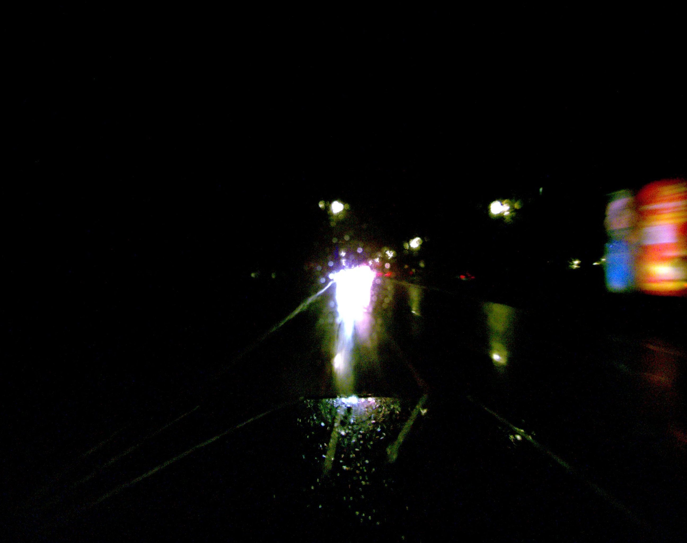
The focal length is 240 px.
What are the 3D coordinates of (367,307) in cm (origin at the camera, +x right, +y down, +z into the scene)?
(109, 160, 1162)

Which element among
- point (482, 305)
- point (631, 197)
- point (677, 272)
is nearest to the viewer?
point (677, 272)

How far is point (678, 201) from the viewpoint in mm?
6877

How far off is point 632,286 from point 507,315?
11.1 ft

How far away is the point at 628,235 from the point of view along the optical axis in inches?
296

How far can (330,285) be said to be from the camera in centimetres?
2846

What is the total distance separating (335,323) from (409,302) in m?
6.08

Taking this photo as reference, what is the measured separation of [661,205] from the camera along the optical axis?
275 inches

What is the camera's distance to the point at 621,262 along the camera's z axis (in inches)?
302

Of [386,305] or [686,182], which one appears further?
[386,305]

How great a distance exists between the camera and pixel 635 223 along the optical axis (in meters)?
7.30

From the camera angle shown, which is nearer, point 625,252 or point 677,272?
point 677,272

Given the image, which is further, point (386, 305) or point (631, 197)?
point (386, 305)

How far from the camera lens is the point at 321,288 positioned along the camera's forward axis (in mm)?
22371

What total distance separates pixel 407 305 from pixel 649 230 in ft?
26.3

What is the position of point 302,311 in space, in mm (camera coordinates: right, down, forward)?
(-1894, 1650, 10743)

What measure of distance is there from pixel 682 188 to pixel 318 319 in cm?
1145

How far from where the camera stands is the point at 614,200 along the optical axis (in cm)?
780

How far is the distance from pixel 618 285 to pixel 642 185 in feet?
10.1

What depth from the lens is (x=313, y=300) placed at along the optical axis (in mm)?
14171

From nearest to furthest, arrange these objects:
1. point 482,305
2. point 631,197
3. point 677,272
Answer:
point 677,272
point 631,197
point 482,305

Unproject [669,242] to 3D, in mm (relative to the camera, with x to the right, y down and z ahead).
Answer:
(9327, -893, 6934)

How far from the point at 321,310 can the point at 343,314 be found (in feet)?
4.18
